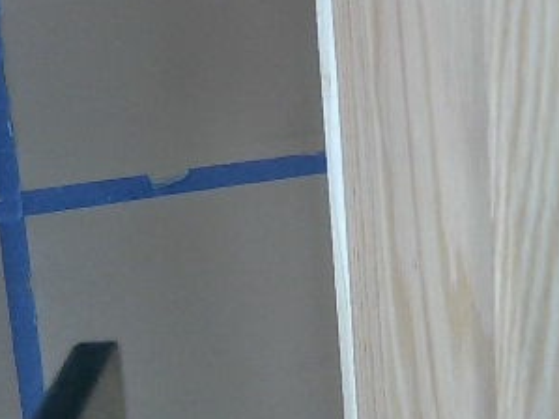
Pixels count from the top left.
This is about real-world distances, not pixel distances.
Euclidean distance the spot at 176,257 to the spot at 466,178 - 0.136 m
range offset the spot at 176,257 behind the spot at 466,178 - 0.090 m
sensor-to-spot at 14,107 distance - 0.323 m
